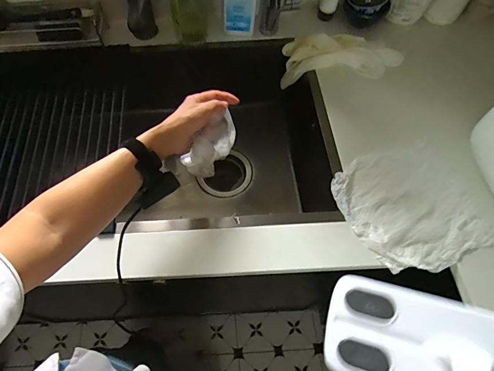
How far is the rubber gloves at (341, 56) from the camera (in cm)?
75.0
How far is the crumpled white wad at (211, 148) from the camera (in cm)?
61.8
